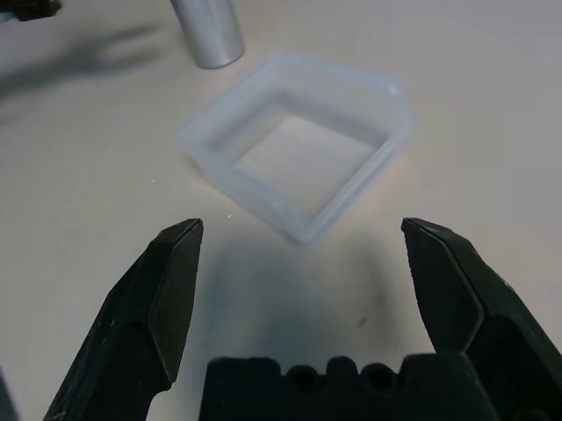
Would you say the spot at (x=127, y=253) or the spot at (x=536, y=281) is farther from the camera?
the spot at (x=127, y=253)
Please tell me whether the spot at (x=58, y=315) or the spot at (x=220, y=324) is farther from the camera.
the spot at (x=58, y=315)
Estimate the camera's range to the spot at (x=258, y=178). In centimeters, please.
approximately 23.8 centimetres
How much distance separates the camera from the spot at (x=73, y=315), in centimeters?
approximately 20.9 centimetres
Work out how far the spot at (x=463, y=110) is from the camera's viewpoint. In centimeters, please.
approximately 24.3 centimetres
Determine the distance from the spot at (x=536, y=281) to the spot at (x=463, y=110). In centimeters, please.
approximately 13.3 centimetres
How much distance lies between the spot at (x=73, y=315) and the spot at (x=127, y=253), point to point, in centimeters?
approximately 4.7 centimetres
